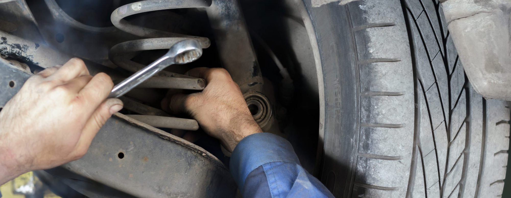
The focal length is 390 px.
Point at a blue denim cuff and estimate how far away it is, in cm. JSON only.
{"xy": [259, 154], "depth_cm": 55.7}
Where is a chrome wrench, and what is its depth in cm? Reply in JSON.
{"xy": [160, 64], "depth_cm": 40.2}
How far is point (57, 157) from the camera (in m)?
0.43
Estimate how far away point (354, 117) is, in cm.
53.8
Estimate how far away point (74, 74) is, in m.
0.43
